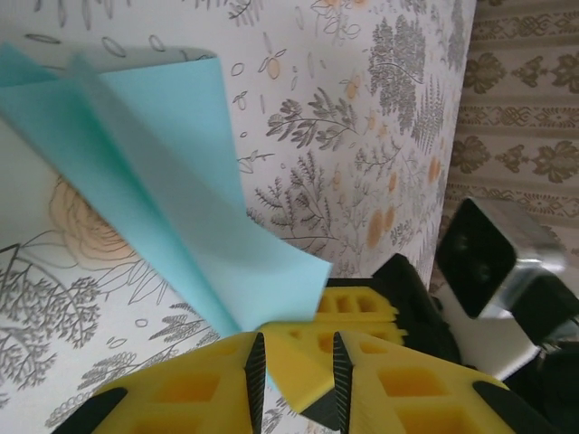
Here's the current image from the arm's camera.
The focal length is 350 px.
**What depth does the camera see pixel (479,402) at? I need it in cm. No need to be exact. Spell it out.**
six centimetres

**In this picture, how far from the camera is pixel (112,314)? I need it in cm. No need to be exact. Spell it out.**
twelve centimetres

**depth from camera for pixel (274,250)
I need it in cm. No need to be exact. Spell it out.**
twelve centimetres

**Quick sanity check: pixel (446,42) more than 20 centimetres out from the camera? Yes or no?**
yes

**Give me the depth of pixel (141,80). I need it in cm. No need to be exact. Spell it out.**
eleven centimetres

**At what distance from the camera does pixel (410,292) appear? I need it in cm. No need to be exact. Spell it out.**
nineteen centimetres

